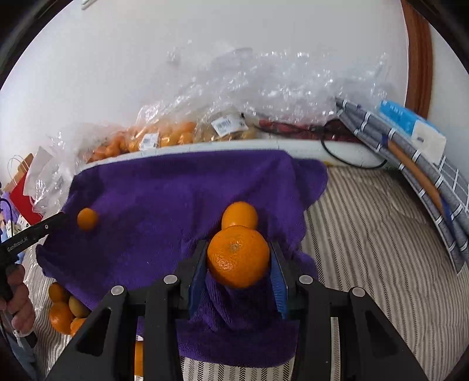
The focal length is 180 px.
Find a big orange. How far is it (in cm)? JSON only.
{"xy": [238, 255], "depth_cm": 9.8}
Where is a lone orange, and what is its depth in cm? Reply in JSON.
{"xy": [87, 219], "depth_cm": 18.0}
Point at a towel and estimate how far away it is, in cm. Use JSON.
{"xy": [164, 188], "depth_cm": 23.3}
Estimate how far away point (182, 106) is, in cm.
31.8
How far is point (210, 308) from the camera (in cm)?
11.7
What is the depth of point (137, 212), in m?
0.207
